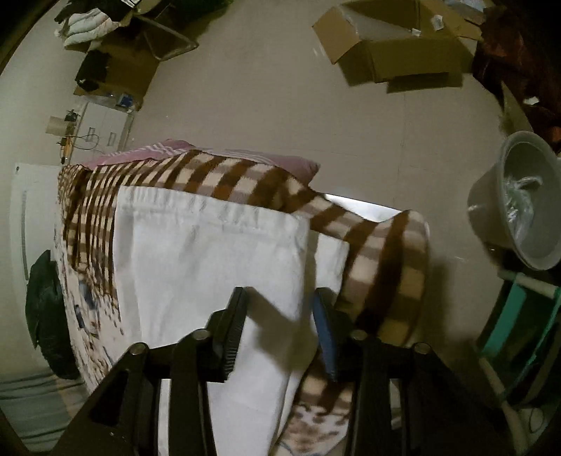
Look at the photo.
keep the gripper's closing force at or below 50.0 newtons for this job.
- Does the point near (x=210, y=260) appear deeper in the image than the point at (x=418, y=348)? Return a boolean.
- true
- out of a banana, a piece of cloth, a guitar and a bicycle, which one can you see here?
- cloth
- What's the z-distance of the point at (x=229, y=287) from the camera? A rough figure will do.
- The camera is 5 inches from the point at (x=229, y=287).
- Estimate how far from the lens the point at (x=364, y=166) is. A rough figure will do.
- It's roughly 24 inches from the lens.
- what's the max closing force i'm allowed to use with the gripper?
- the closing force can go up to 50.0 newtons.
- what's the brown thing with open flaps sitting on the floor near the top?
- it's an open cardboard box.
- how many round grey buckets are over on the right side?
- just one
